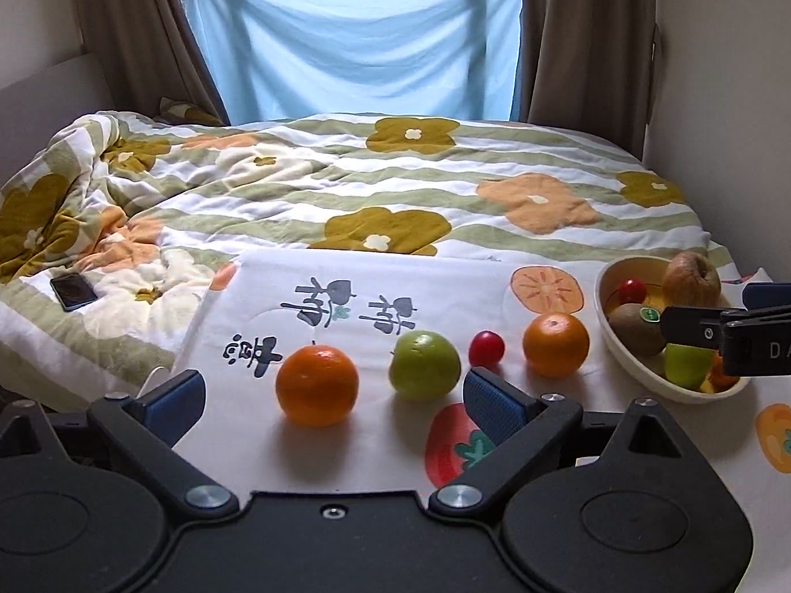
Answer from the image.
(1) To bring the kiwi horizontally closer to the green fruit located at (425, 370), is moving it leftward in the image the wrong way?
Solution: no
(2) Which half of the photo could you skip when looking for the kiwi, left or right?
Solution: left
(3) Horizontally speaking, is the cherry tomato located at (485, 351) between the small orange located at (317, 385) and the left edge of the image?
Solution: no
